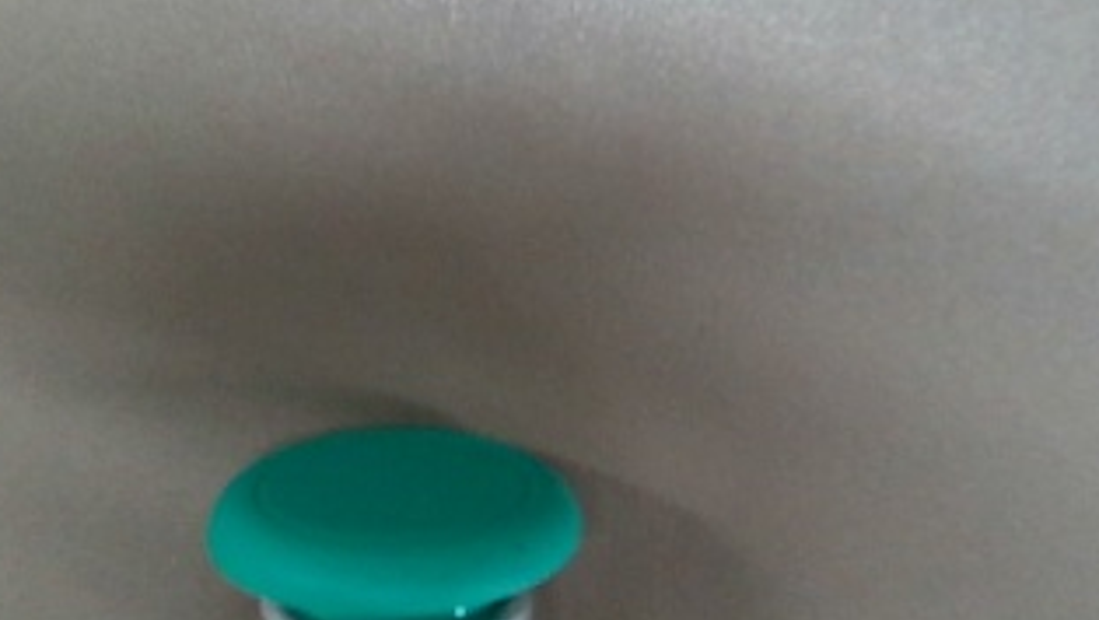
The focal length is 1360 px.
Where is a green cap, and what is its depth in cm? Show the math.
Position in the image: (393, 530)
Endpoints: (208, 539), (579, 539)
Size in pixels = 579 - 208 = 371 px
Physical size ≈ 3.6 cm
Distance from the camera = focal length · physical size / size in pixels = 1360 · 3.6 / 371 = 13.2 cm
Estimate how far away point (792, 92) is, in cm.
14.7
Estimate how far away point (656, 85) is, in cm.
14.7
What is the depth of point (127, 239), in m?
0.154
